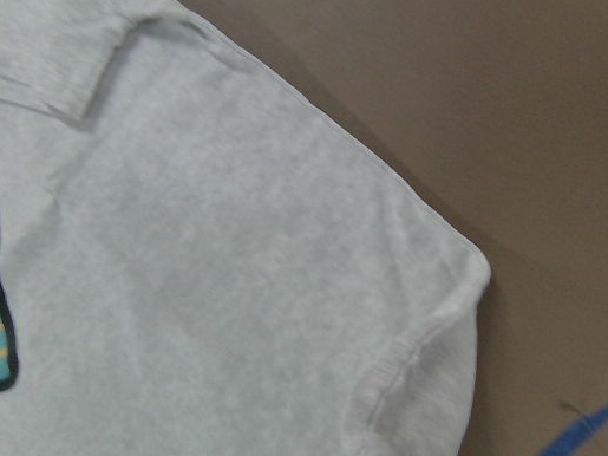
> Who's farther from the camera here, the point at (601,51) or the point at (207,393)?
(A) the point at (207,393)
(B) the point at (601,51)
(A) the point at (207,393)
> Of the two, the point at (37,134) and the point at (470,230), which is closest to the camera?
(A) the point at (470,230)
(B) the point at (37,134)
(A) the point at (470,230)
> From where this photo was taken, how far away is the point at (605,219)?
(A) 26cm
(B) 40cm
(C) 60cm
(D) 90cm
(A) 26cm
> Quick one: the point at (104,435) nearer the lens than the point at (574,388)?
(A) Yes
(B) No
(B) No
